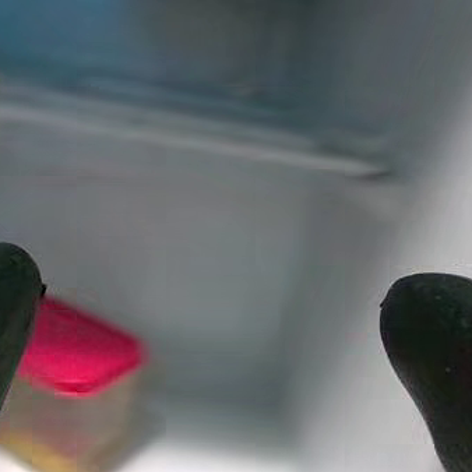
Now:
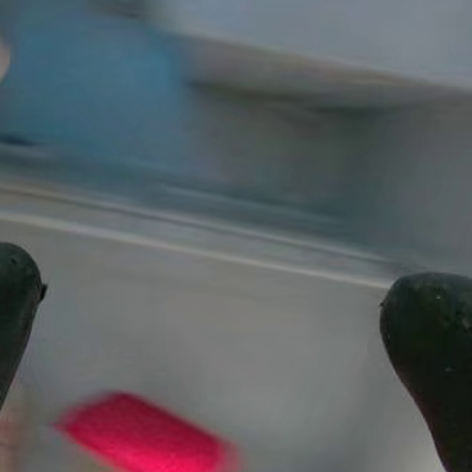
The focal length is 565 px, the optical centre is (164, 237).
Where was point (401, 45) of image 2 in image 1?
out of view
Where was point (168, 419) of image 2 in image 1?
[82, 320]
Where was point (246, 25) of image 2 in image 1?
out of view
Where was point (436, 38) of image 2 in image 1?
out of view
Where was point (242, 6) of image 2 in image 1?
out of view
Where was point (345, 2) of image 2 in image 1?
out of view
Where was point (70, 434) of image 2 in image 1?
out of view
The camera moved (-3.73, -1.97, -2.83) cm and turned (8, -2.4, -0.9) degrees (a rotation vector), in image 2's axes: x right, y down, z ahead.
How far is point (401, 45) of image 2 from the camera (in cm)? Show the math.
Match in image 1: out of view, so can't triangulate
Depth: about 26.6 cm
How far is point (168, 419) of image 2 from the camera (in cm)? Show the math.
Match in image 1: (82, 320)
Lens distortion: small
Corrected for the turn = (82, 320) rotated by (-8, 2.4, 0.9) degrees = (102, 401)
Shift in x = 102 - 168 = -66 px
Pixels from centre = 102 - 164 = -62 px
Depth = (focal length * move right - pixels from centre * move ahead) / shift = (565 * (-3.73) - (-62) * (-2.83)) / (-66) = (-2107.45 - 175.46) / (-66) = -2282.91 / (-66) = 34.6 cm
